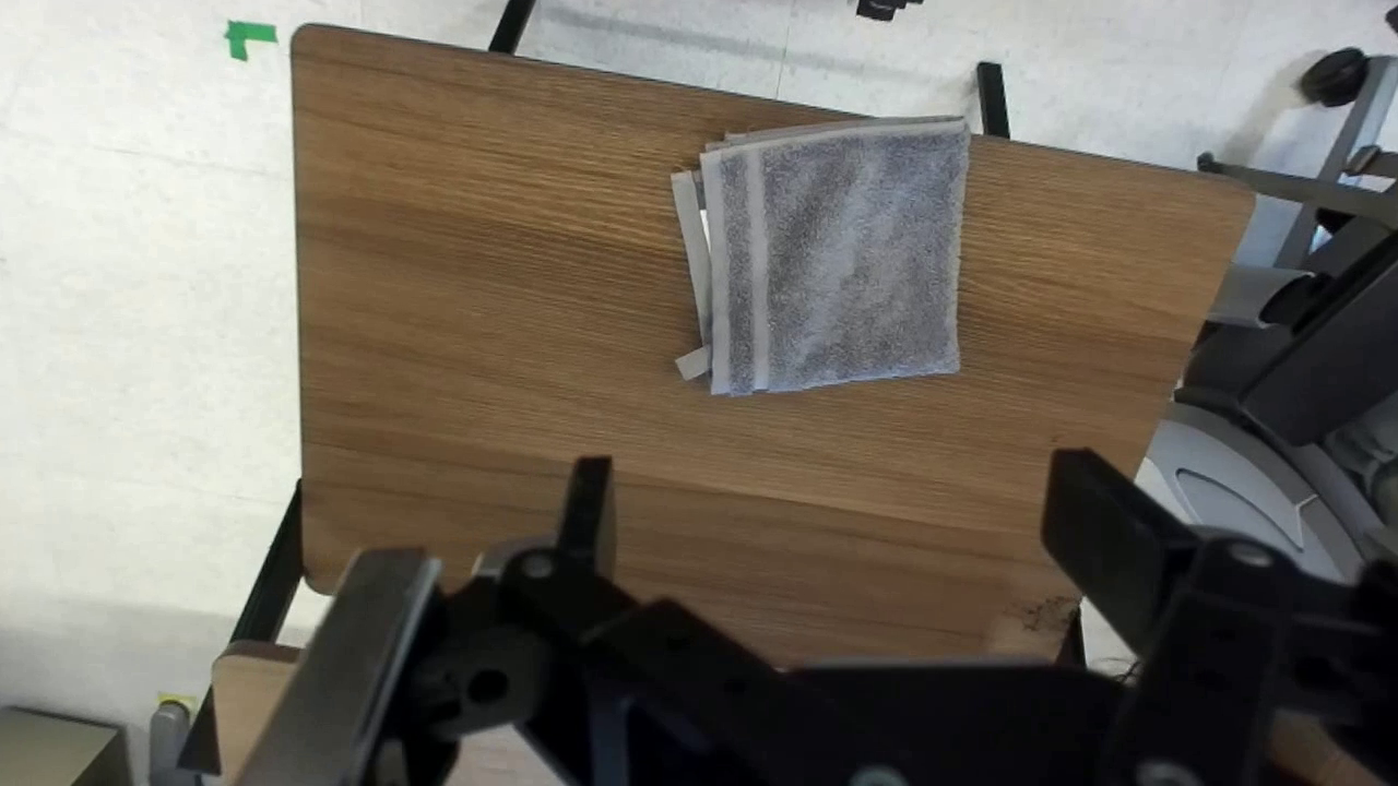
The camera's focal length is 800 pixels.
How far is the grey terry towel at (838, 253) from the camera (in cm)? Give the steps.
Physical size ≈ 17.2 cm
Edges: (833, 126), (845, 381)
Size in pixels = √((845 - 833)² + (381 - 126)²) = 255 px
Distance = focal length · physical size / size in pixels = 800 · 17.2 / 255 = 54.0 cm
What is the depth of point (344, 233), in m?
0.552
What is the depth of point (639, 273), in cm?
55.1
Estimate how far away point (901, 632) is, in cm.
65.9
